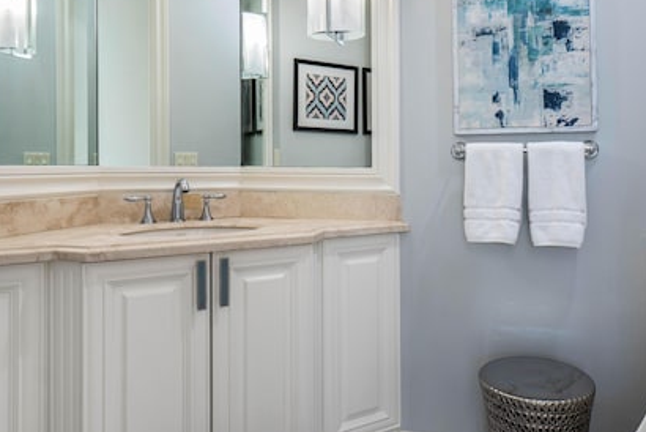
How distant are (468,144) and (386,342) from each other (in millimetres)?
798

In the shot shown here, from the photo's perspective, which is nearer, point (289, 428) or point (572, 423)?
point (572, 423)

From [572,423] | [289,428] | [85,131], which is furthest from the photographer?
[85,131]

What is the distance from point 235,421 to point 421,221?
0.90 m

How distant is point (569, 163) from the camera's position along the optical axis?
1.54 m

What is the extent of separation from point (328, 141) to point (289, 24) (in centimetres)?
51

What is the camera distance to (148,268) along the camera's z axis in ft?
4.60

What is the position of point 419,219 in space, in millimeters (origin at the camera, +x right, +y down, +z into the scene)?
(373, 13, 1827)

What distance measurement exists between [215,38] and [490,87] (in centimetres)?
116

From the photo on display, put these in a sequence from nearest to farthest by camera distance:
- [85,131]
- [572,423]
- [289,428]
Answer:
[572,423] < [289,428] < [85,131]

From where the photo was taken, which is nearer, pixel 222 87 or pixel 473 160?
pixel 473 160

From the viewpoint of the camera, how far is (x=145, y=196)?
1.91 metres

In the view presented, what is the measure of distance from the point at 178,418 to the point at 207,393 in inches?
3.7

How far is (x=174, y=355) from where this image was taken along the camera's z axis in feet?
4.77

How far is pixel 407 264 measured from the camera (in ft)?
6.08

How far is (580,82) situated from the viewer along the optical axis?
155cm

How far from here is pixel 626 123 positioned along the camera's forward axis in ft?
5.02

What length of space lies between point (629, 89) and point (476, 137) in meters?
0.54

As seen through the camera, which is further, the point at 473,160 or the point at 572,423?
the point at 473,160

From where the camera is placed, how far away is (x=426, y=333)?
1.86m

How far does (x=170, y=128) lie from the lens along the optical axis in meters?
2.06

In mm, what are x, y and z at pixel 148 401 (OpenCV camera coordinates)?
(-461, 498, 1436)

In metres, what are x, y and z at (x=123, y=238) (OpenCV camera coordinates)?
(-0.59, 0.06, 1.57)
